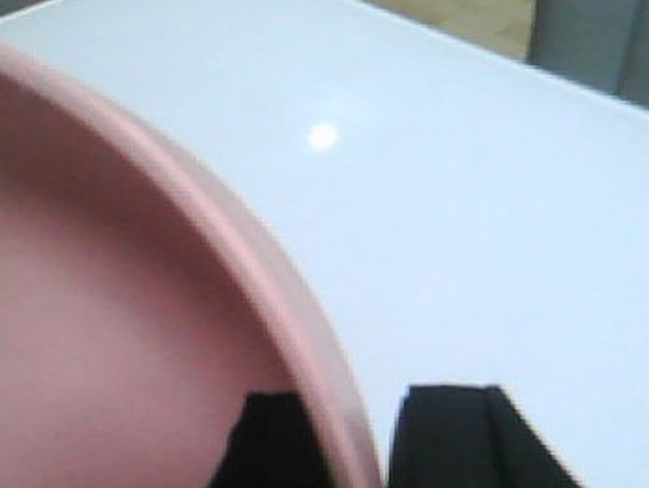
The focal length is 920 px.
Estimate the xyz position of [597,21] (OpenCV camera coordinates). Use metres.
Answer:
(0.333, -0.271, 1.106)

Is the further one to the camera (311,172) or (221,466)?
(311,172)

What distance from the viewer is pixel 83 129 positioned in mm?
130

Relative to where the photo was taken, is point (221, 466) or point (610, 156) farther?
point (610, 156)

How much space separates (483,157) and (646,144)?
0.410 feet

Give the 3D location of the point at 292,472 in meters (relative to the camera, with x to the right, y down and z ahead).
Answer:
(-0.004, 0.026, 0.105)

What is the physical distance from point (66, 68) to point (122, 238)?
58.2cm

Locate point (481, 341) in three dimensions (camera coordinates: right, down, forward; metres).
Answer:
(0.085, 0.053, 0.499)

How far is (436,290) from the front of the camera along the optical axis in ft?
1.730

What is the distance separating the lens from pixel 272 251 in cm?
11.6

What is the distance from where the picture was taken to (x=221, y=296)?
0.468 ft

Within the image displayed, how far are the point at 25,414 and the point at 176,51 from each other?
1.942 feet

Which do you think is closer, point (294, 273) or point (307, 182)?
point (294, 273)

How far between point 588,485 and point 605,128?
32.2 centimetres

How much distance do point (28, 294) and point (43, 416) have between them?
0.022 meters

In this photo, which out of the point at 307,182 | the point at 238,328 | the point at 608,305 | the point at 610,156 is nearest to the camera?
the point at 238,328

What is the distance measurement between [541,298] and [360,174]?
0.500 feet

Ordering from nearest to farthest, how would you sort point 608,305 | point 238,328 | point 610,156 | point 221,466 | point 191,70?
point 221,466 → point 238,328 → point 608,305 → point 610,156 → point 191,70

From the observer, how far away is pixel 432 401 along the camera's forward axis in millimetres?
117

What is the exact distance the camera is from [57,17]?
75.1 centimetres

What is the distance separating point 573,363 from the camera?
0.489 meters

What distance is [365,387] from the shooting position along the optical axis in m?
0.469

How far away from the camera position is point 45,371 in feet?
0.524
